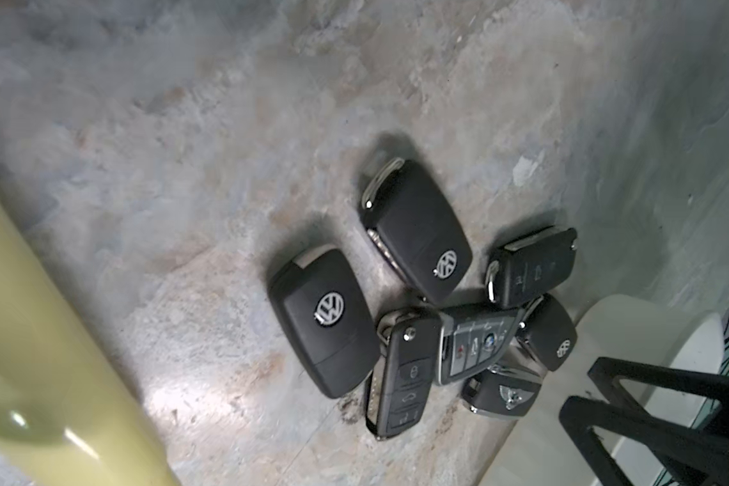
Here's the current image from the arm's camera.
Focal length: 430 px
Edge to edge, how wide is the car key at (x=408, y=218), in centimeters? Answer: Close to 3.5 centimeters.
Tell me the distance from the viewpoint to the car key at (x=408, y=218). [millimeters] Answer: The camera is 170 millimeters from the car key at (x=408, y=218).
